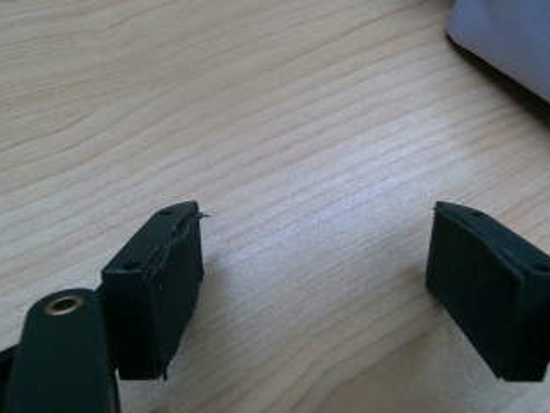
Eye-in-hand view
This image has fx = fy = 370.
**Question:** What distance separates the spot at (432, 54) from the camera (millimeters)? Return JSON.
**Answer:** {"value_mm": 153}

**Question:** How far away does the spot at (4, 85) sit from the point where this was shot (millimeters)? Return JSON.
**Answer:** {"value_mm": 145}

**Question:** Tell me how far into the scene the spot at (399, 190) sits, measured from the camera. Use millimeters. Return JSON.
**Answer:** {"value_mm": 121}

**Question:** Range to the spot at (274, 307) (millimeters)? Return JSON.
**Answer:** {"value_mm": 102}

